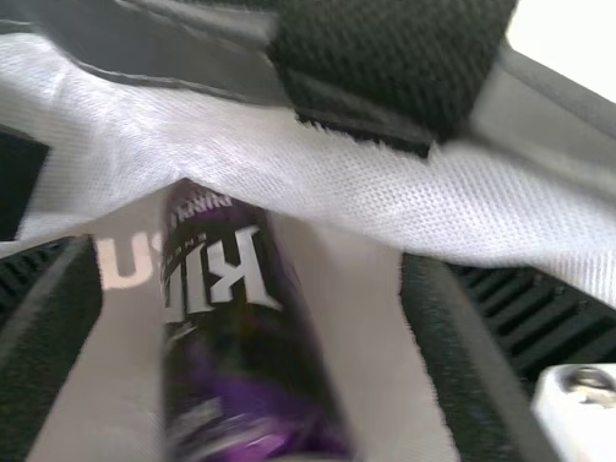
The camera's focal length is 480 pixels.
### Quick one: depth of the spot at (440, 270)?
0.098 m.

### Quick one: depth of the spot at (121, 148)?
0.120 m.

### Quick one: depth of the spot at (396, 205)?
0.104 m.

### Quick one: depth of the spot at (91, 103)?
0.112 m.

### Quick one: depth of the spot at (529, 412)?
0.067 m.

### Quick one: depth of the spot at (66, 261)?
0.100 m.

